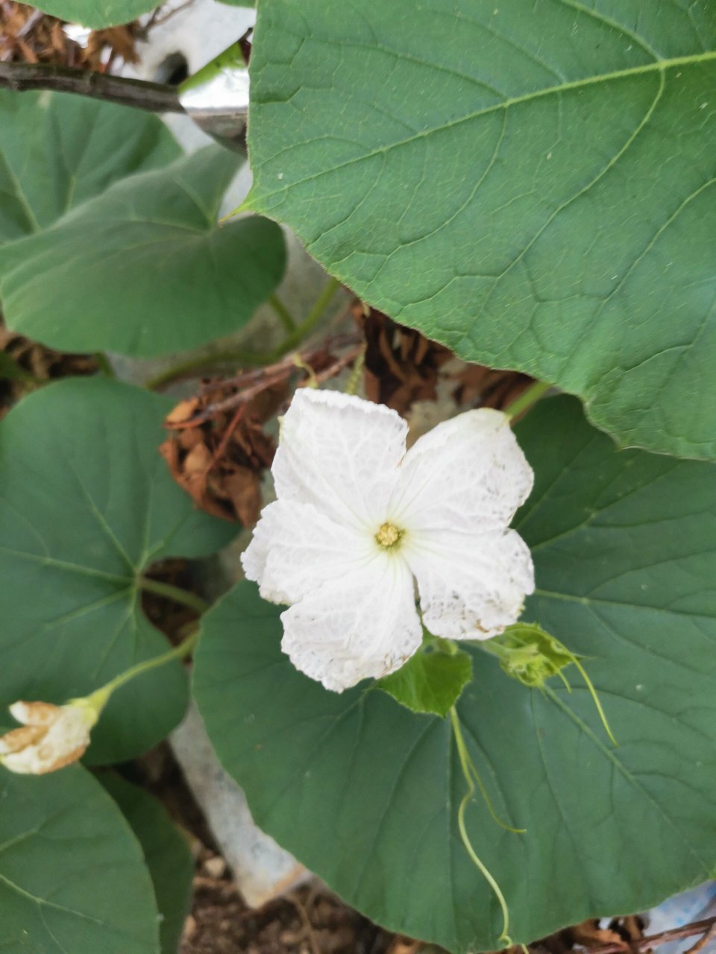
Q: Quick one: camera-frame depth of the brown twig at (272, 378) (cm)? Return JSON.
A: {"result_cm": 42.0}
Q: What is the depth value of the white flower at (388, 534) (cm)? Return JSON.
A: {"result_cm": 31.2}
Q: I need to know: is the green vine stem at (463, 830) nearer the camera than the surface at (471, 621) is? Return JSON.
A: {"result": false}
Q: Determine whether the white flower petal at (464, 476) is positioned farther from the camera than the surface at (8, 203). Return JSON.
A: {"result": false}
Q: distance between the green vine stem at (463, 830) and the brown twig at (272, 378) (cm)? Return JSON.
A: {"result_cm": 18.5}
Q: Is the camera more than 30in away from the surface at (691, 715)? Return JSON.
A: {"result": false}
